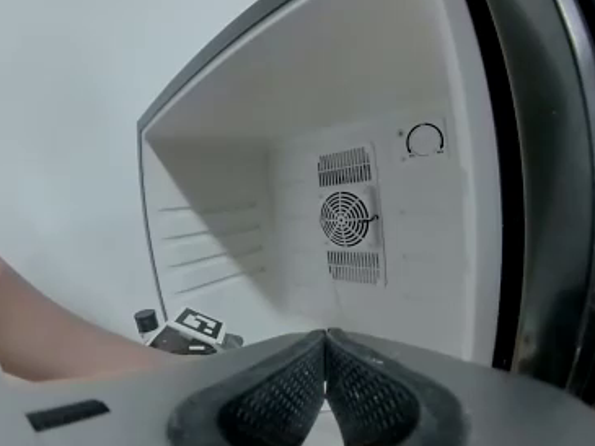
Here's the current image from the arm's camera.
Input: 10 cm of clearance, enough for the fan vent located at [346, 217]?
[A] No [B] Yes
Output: [B]
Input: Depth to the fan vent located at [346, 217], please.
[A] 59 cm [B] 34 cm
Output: [B]
